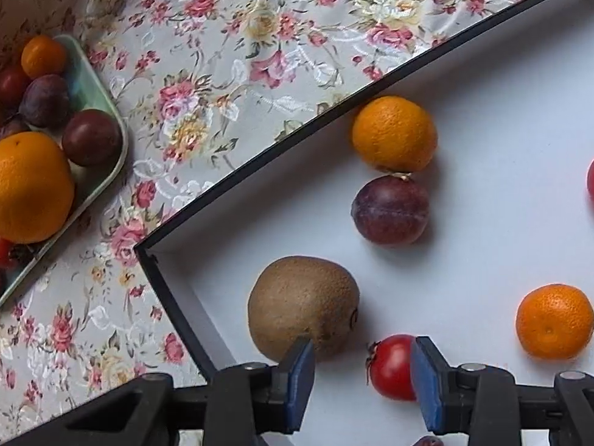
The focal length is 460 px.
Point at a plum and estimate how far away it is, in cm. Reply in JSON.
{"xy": [390, 209], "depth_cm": 21.0}
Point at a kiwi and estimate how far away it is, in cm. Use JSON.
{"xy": [302, 294], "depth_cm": 19.5}
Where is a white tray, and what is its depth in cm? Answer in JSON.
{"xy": [576, 66], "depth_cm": 24.6}
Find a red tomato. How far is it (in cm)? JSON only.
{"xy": [390, 379], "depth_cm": 20.8}
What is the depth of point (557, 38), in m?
0.248
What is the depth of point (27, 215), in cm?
20.6
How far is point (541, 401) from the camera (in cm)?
8.5
